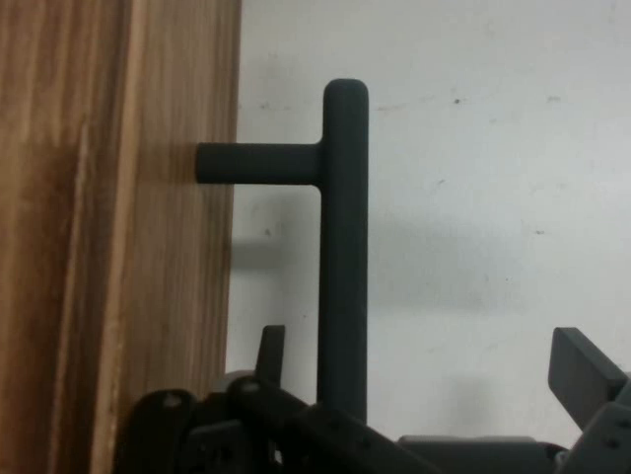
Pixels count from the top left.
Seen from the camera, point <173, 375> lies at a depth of 17.1 centimeters.
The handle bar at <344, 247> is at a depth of 18.0 centimeters.
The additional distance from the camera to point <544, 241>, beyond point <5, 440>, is 14.2 centimeters.
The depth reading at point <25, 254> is 12.0 centimeters.
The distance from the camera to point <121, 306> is 13.0 centimeters.
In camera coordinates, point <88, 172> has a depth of 12.5 centimeters.
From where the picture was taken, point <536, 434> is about 24.0 centimeters away.
